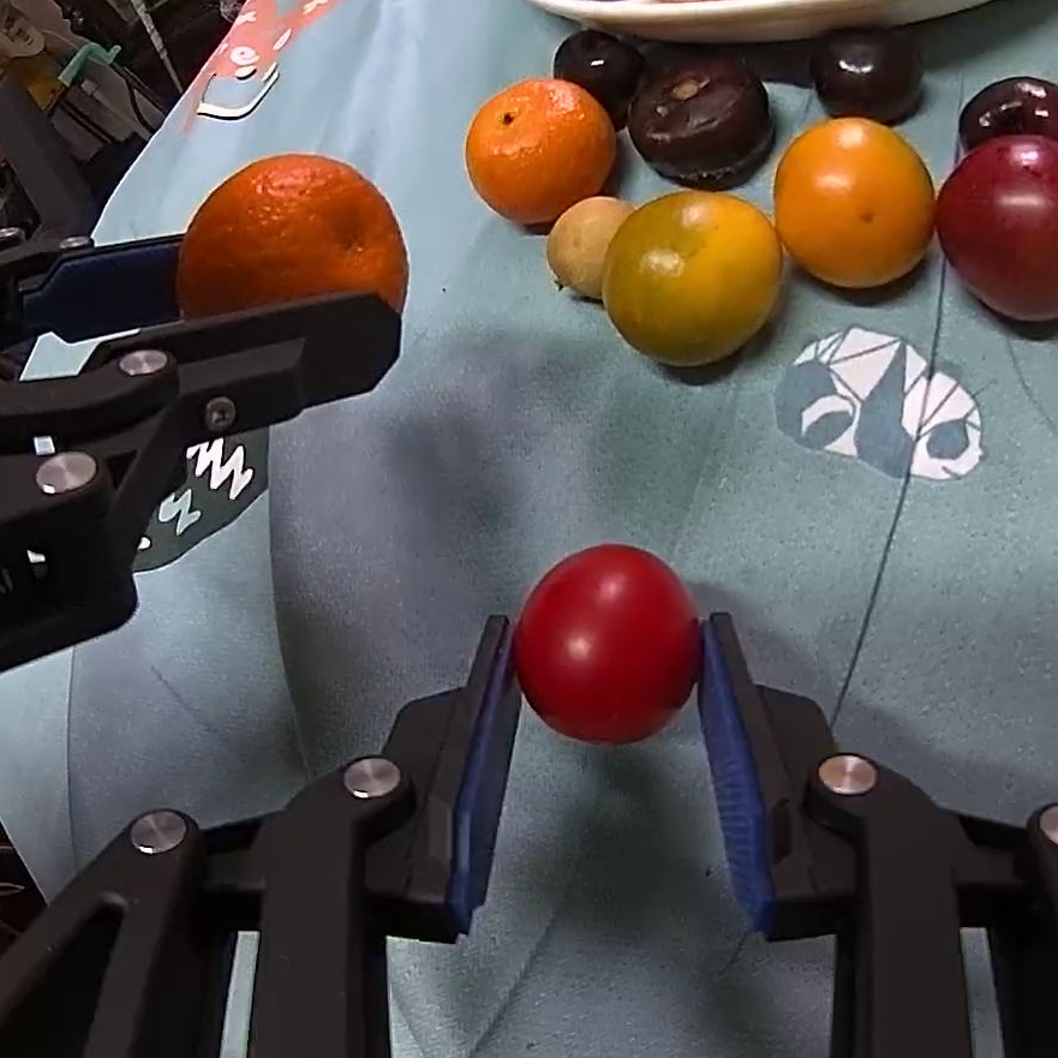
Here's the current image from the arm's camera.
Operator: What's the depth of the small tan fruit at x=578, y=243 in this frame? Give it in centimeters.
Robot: 18
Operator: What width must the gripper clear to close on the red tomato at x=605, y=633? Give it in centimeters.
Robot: 3
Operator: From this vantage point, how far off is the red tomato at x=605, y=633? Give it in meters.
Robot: 0.11
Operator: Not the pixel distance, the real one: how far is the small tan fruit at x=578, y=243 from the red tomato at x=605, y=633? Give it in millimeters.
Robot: 108
